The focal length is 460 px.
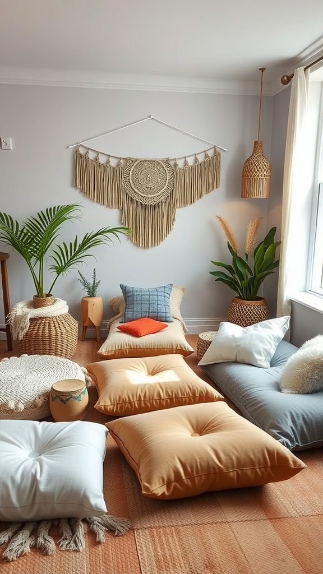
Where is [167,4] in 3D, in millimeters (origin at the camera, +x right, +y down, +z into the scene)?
(37, -1628, 2627)

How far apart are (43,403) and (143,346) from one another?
40.7 inches

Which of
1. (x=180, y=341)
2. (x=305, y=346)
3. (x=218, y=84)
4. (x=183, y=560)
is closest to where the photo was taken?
(x=183, y=560)

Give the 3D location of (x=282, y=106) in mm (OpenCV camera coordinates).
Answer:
(1072, -1598, 4023)

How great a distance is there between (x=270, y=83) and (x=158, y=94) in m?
1.03

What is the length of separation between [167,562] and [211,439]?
52cm

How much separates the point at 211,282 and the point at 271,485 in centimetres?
262

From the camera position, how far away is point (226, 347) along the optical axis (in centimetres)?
304

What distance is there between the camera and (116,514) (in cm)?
177

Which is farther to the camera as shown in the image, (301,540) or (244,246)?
(244,246)

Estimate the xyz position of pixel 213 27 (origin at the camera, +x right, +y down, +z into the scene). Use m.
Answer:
(0.34, -1.68, 2.95)

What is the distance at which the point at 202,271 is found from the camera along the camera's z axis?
442 centimetres

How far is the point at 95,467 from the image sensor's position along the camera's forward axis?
5.90ft

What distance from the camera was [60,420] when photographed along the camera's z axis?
7.94 feet

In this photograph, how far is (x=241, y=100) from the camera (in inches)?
165

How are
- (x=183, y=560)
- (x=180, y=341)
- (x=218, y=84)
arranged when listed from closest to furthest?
(x=183, y=560) < (x=180, y=341) < (x=218, y=84)

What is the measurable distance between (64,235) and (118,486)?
2.68m

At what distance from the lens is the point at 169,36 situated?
3.10 metres

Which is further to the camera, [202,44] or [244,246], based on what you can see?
[244,246]

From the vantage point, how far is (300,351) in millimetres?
2662

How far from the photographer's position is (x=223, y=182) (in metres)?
4.30

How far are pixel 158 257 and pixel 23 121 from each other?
5.56 ft
